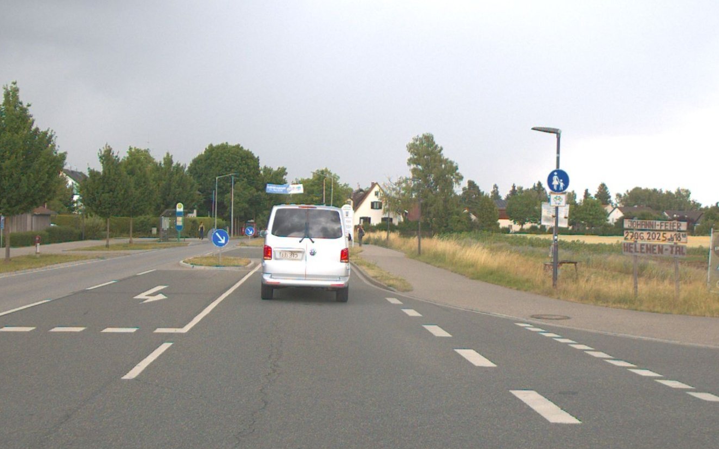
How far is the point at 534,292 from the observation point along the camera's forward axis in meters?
23.3

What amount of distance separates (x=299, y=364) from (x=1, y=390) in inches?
128

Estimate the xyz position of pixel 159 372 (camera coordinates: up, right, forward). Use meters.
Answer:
(-1.47, -2.08, 9.09)

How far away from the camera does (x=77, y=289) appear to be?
20.5m

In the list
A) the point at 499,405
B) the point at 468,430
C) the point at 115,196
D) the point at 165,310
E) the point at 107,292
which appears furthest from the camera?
the point at 115,196

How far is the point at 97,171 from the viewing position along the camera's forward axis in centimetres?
5650

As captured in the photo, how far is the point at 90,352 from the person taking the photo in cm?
1043

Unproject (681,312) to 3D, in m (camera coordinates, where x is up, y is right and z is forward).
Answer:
(-1.73, 6.60, 18.37)

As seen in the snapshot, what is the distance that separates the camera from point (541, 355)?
11.1m

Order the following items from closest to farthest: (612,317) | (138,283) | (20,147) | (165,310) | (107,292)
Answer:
1. (165,310)
2. (612,317)
3. (107,292)
4. (138,283)
5. (20,147)

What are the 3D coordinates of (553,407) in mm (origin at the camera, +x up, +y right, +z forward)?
(-1501, 1666, 7658)

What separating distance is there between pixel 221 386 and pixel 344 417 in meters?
1.67

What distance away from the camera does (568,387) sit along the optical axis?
8.66 m

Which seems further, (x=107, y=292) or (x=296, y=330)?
(x=107, y=292)

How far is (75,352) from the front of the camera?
10413 mm

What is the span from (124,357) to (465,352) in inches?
166

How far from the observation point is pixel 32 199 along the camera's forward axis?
124 feet

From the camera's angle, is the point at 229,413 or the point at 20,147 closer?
the point at 229,413

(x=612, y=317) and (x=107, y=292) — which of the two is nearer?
(x=612, y=317)

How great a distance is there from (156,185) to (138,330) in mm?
54563

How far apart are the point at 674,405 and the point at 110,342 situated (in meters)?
6.93

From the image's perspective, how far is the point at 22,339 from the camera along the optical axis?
11.5 meters

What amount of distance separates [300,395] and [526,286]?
17.7 meters
